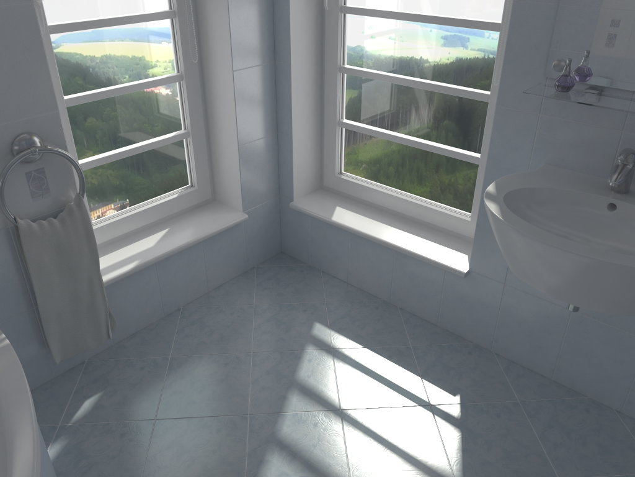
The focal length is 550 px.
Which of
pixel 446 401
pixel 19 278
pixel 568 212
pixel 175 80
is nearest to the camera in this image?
pixel 568 212

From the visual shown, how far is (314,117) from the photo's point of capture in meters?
2.67

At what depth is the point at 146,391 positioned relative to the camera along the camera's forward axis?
208 cm

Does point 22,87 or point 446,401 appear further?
point 446,401

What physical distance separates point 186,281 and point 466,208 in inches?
50.7

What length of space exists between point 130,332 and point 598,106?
1947 mm

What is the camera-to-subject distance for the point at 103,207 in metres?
2.30

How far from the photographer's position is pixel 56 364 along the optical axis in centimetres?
213

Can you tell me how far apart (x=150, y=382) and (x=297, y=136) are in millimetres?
1281

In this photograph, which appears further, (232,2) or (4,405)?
(232,2)

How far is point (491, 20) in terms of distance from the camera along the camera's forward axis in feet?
6.53

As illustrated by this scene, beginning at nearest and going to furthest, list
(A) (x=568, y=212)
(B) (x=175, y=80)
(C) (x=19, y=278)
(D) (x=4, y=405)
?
(D) (x=4, y=405) → (A) (x=568, y=212) → (C) (x=19, y=278) → (B) (x=175, y=80)

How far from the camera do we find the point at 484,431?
6.31ft

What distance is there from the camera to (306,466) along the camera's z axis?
70.8 inches

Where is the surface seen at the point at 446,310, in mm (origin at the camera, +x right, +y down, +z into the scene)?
(554, 311, 2367)

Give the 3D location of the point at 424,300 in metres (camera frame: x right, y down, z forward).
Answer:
(0.47, 0.28, 2.43)

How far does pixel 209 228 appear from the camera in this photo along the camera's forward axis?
251 centimetres

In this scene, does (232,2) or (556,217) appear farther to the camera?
(232,2)

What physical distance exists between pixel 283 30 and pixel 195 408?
1595mm

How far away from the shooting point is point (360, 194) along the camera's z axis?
2706mm

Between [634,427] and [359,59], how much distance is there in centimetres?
180

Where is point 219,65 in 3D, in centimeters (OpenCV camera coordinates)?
(-42, -74, 236)

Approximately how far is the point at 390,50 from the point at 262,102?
2.03 ft
